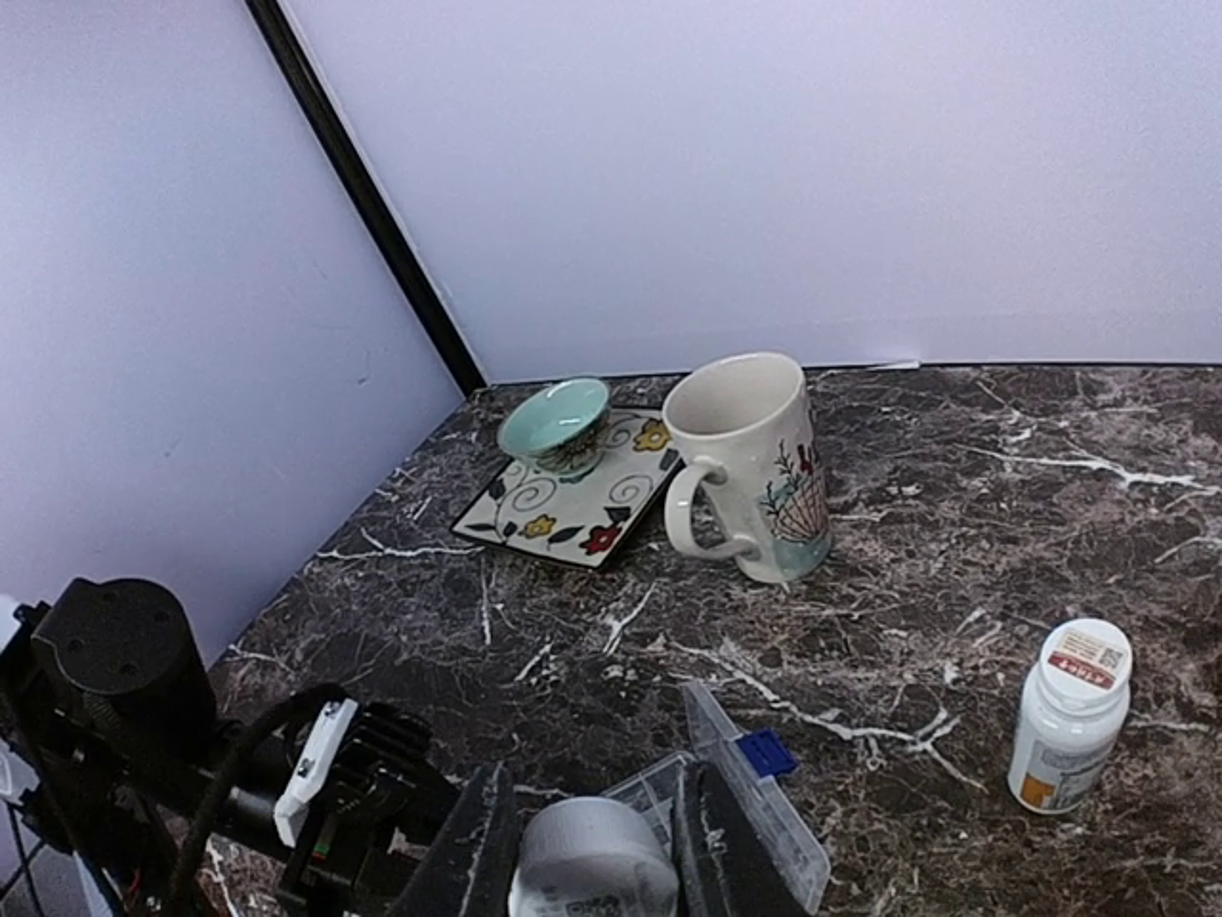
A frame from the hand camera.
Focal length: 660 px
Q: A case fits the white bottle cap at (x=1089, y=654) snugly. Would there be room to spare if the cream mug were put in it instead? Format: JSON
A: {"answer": "no"}
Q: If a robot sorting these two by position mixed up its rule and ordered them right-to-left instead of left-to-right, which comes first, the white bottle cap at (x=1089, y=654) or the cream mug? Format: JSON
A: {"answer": "the white bottle cap"}
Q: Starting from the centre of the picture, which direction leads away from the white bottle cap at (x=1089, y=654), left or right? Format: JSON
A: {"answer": "left"}
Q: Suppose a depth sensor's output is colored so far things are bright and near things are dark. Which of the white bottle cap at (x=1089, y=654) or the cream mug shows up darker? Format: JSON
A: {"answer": "the white bottle cap"}
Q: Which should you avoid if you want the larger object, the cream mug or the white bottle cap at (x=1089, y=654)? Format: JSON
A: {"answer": "the white bottle cap"}
